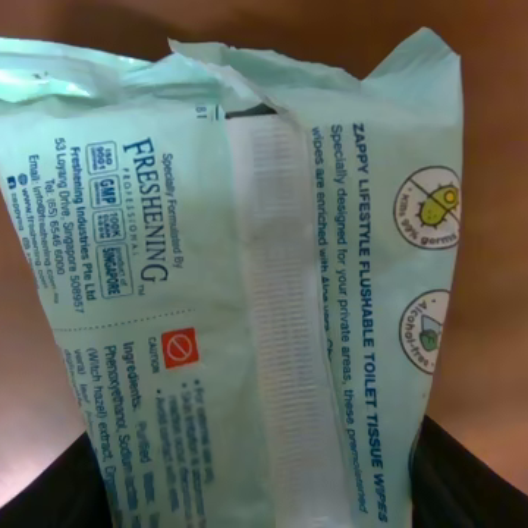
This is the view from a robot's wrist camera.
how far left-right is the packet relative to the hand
0.003m left
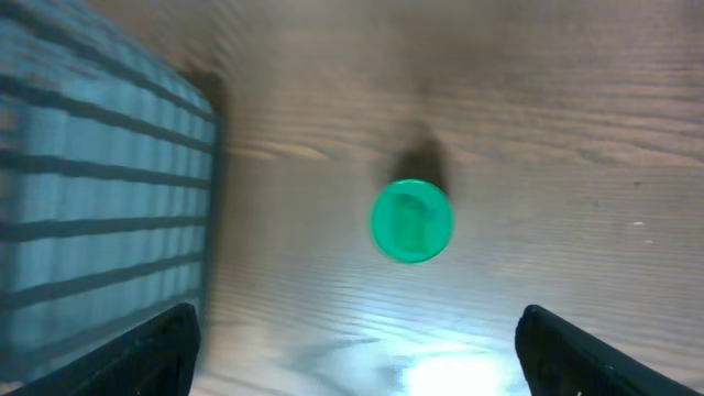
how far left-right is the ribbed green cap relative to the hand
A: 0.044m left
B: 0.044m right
B
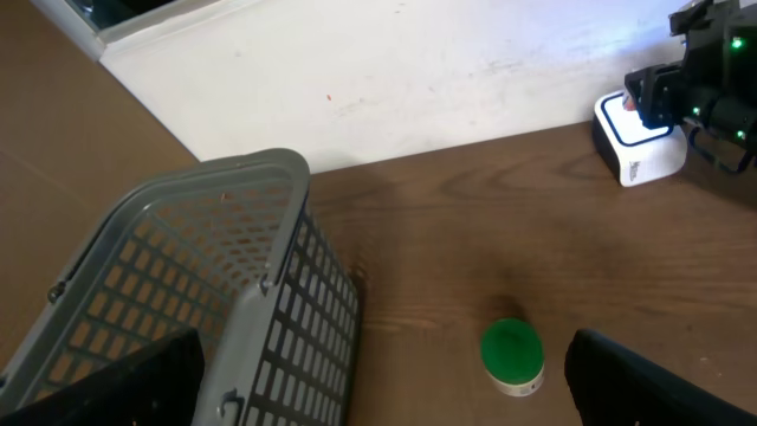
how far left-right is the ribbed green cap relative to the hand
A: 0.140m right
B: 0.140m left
A
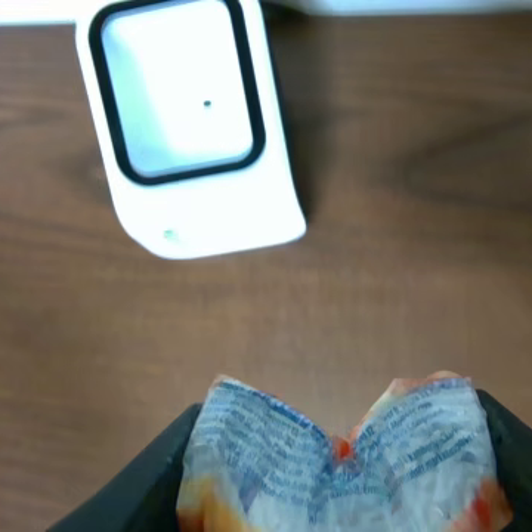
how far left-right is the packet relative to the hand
0.008m left
